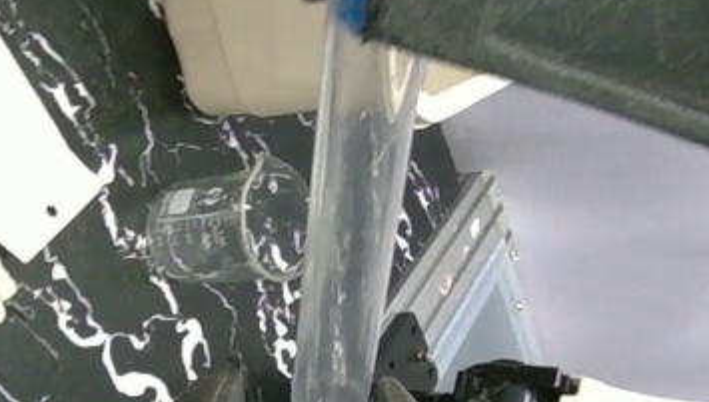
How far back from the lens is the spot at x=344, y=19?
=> I'd say 100 millimeters.
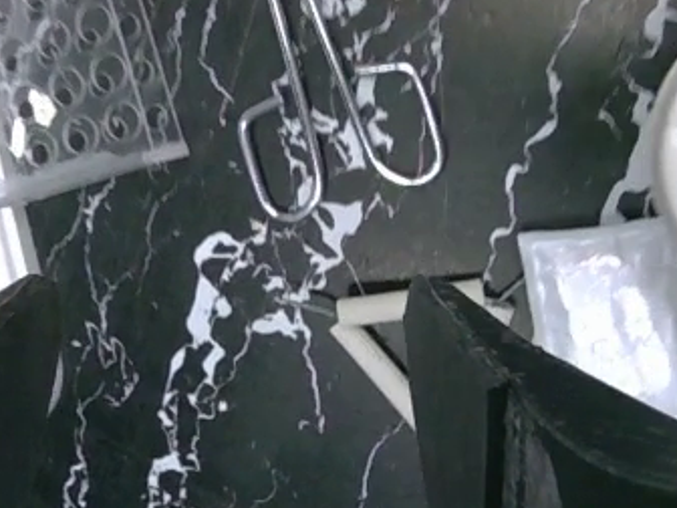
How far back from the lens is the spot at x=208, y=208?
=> I'd say 354 millimeters.
